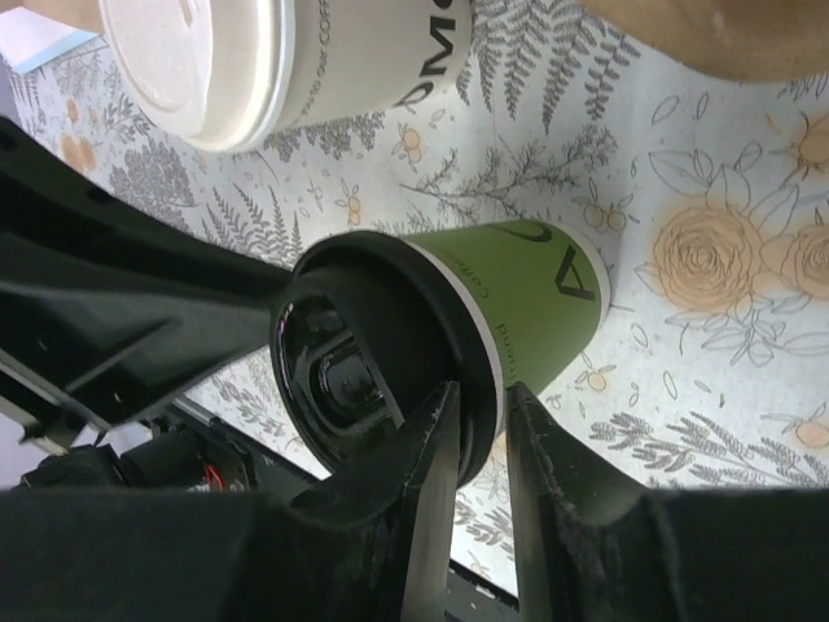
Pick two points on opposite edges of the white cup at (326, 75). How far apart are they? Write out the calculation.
Actual size ≈ 12.6 cm
Opposite edges: (123, 75), (455, 75)
Apparent size = 455 - 123 = 332 px
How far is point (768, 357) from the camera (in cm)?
21.1
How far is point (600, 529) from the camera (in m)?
0.042
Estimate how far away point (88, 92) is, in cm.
48.4
